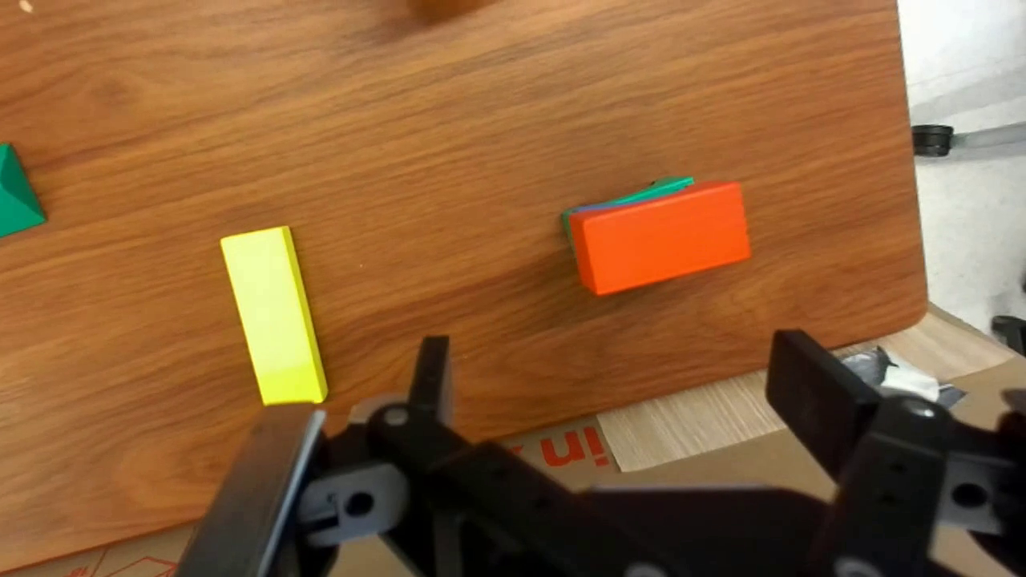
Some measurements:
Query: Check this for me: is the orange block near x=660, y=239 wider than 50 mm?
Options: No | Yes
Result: No
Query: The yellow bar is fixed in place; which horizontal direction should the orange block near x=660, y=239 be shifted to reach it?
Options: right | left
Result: left
